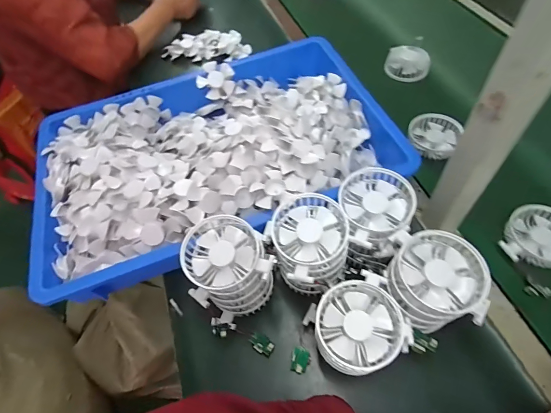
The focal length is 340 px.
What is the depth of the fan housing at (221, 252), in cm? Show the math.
Endpoints: (179, 251), (264, 251)
Physical span ≈ 10.2 cm
Span in the image = 264 - 179 = 85 px
Distance from the camera = focal length × physical span / span in the image = 340 × 10.2 / 85 = 40.8 cm
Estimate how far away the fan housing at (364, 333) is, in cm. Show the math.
Endpoints: (309, 320), (404, 320)
Physical span ≈ 10.5 cm
Span in the image = 404 - 309 = 95 px
Distance from the camera = focal length × physical span / span in the image = 340 × 10.5 / 95 = 37.6 cm
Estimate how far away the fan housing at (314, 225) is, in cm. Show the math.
Endpoints: (270, 229), (349, 229)
Physical span ≈ 9.5 cm
Span in the image = 349 - 270 = 79 px
Distance from the camera = focal length × physical span / span in the image = 340 × 9.5 / 79 = 40.9 cm
